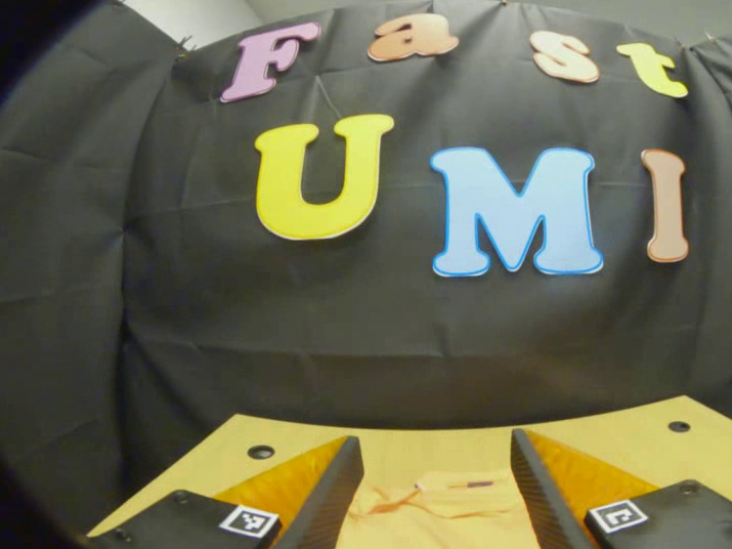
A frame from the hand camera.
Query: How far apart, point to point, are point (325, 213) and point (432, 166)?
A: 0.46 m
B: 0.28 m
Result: B: 0.28 m
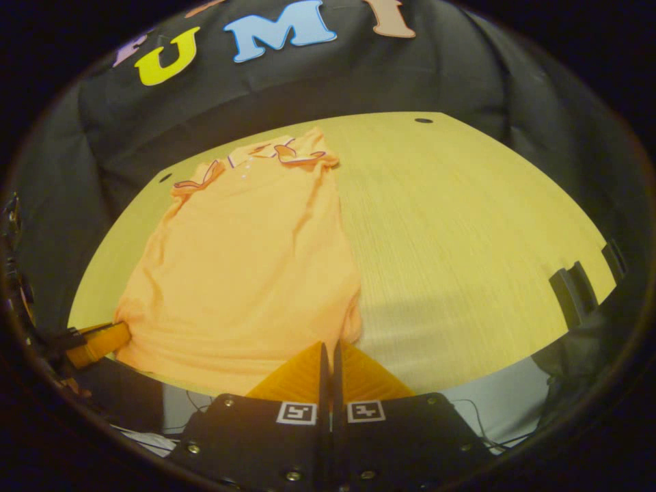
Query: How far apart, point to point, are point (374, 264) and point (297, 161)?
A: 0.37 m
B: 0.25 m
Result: B: 0.25 m
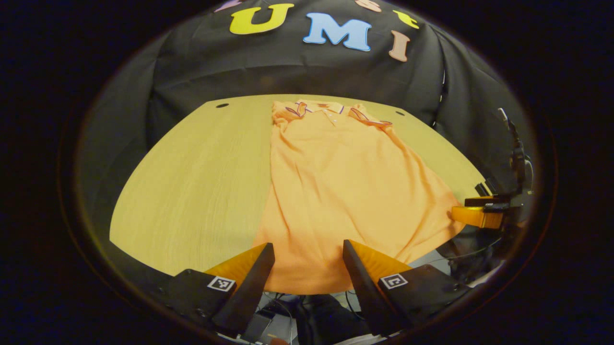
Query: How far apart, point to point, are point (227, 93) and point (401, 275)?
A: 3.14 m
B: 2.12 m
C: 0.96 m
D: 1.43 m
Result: C: 0.96 m
